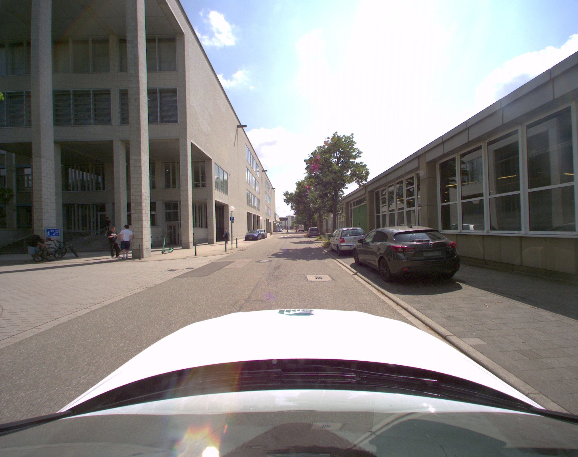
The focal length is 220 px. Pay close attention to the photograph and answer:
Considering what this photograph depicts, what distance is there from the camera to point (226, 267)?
917cm

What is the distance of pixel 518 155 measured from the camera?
20.3 feet

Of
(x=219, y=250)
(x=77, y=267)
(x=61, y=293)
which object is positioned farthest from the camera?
(x=219, y=250)

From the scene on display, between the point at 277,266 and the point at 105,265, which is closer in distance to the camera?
the point at 277,266

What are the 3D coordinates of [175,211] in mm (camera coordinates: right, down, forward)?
(-12647, -1709, 23326)

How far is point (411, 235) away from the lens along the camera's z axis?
6794 millimetres

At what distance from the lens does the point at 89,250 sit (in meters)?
17.9

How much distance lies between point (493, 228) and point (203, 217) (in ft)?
86.7

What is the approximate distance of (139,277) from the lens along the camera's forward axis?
758cm

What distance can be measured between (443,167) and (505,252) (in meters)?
4.82

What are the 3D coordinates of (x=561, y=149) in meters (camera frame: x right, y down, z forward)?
(10.86, -3.10, 8.76)

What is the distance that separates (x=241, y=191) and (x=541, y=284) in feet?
113

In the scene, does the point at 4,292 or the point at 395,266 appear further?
the point at 4,292

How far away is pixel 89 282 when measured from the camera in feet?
23.1

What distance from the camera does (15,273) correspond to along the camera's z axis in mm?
8443

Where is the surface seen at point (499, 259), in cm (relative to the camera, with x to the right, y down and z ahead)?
(647, 100, 677)

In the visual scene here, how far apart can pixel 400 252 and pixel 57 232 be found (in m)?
17.1

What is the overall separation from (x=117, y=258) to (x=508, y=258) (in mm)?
17902

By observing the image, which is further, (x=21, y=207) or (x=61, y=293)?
(x=21, y=207)

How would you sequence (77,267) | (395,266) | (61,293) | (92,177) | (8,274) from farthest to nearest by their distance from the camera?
(92,177), (77,267), (8,274), (61,293), (395,266)

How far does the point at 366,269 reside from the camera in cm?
756

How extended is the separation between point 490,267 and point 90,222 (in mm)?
33126

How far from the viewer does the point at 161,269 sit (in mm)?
9287
